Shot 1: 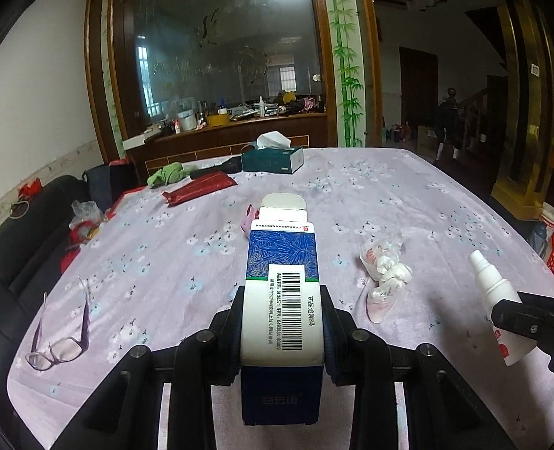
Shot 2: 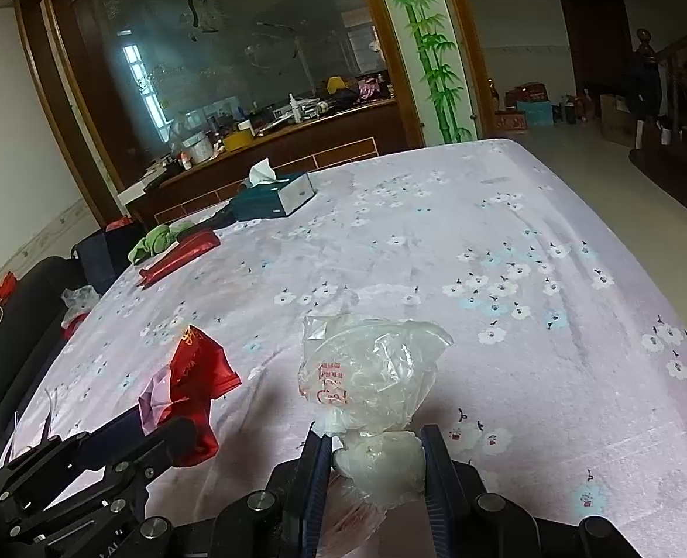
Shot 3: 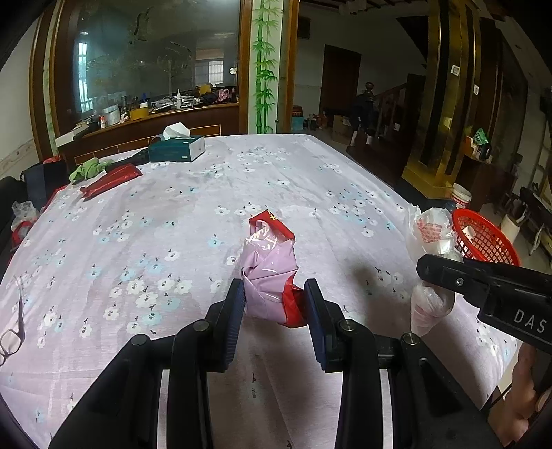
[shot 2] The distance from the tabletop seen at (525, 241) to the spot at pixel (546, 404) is two hundred seven millimetres.
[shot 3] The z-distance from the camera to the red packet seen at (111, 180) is three hundred ninety-five millimetres.
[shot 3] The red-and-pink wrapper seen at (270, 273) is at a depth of one hundred seventeen millimetres.
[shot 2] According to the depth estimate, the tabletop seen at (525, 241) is three hundred forty-three millimetres from the camera.
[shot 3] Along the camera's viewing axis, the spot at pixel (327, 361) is sixty-six millimetres out.
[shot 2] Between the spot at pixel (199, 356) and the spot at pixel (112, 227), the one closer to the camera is the spot at pixel (199, 356).
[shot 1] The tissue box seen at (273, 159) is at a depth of five hundred forty-eight millimetres.
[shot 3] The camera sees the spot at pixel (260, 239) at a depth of one hundred thirty-one millimetres.
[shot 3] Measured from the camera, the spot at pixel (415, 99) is two thousand two hundred eighty-one millimetres away.
